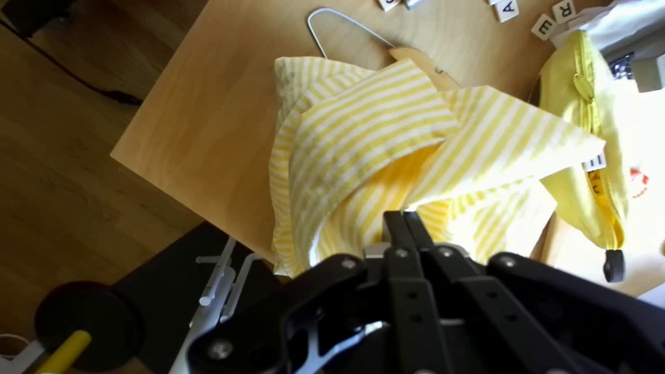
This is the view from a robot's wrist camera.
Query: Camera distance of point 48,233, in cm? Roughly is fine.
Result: 122 cm
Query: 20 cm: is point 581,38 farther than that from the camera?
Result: yes
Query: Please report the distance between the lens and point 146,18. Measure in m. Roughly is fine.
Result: 1.04 m
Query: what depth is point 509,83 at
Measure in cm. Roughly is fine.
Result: 37 cm
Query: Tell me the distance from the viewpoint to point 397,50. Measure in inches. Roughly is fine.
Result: 14 in
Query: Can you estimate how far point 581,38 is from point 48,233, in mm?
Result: 1466 mm
